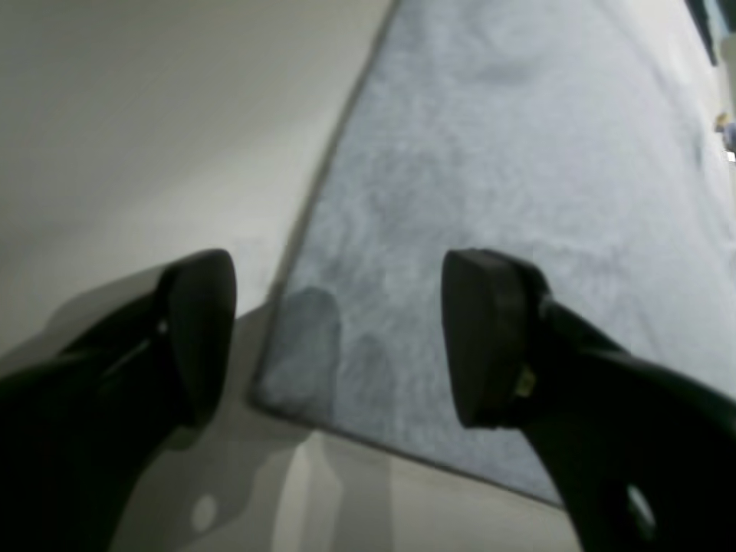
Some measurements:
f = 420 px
The difference in camera distance, pixel (507,216) minus pixel (182,126), is 4 inches.
Of pixel (628,254) and pixel (482,57), the one in front from the camera's view is pixel (482,57).
In camera coordinates, pixel (228,85) has a depth of 5 inches.
From the viewpoint of this photo, pixel (176,461) is 4 inches away.
The depth of pixel (69,327) is 4 inches.
The actual distance between pixel (69,327) and pixel (182,126) is close to 2 inches.
The direct distance between pixel (628,254) and pixel (507,216) works out to 5 inches.
